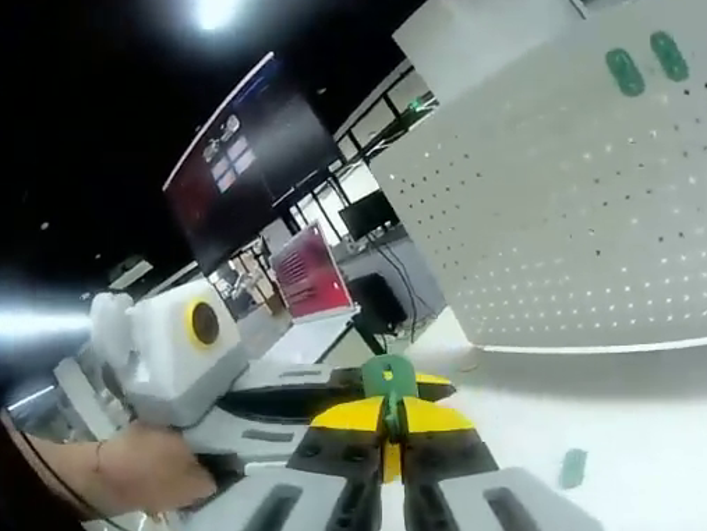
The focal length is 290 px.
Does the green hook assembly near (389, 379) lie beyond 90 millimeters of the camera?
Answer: Yes.
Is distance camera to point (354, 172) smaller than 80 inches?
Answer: No.
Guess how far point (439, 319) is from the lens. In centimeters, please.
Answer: ~67.9 centimeters.
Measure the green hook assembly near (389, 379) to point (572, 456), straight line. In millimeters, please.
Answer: ~260 millimeters.
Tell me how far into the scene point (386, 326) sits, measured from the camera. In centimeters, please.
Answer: ~264.6 centimeters.
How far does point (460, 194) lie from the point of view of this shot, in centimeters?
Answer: ~34.1 centimeters.
